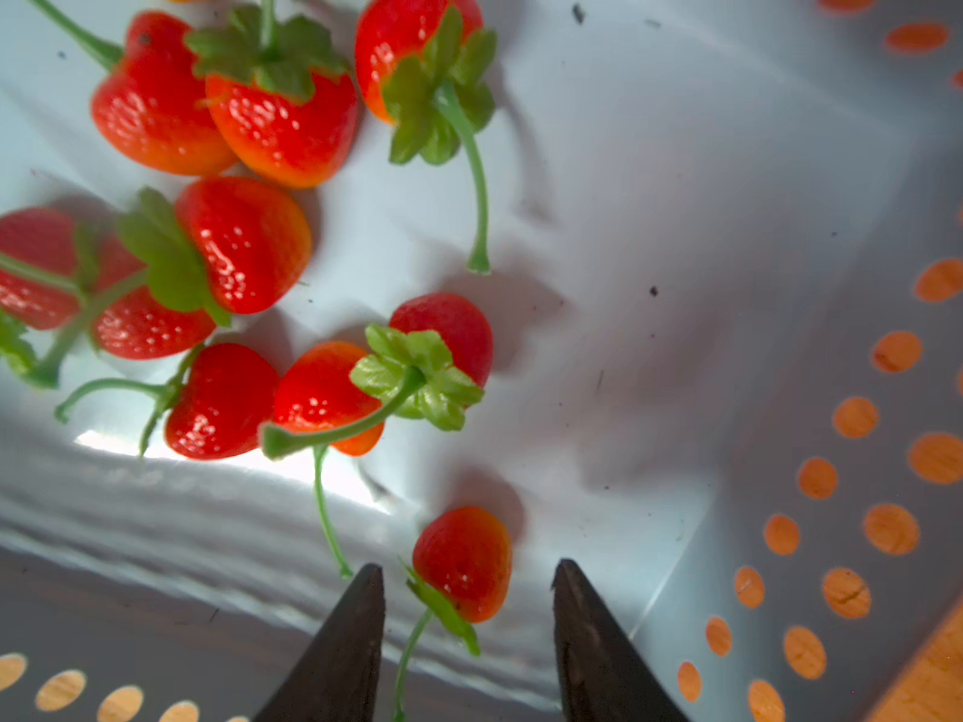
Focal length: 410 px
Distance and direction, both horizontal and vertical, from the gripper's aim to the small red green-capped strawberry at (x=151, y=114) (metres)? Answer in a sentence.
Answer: For the TCP to aim directly at the small red green-capped strawberry at (x=151, y=114), the required in-plane correction is 0.063 meters left and 0.092 meters up.
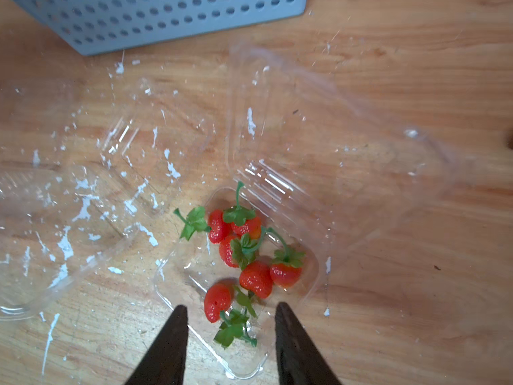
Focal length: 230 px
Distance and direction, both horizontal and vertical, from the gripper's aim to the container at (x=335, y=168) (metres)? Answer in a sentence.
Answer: For the TCP to aim directly at the container at (x=335, y=168), the required in-plane correction is 0.088 meters right and 0.014 meters up.
